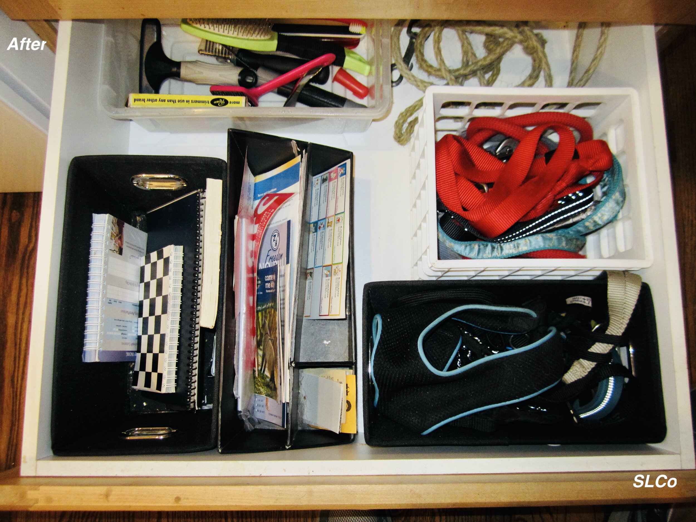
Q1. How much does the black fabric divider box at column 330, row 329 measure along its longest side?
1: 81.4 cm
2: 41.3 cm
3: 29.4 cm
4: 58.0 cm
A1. 3

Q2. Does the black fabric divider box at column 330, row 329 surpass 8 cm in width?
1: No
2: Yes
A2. 2

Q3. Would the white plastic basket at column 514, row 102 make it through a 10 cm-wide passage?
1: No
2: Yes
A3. 1

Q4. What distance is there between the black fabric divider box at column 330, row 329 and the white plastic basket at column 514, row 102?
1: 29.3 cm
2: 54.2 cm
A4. 1

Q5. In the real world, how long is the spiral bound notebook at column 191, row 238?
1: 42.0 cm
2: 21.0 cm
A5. 2

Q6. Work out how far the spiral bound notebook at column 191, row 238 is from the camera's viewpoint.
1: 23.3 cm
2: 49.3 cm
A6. 2

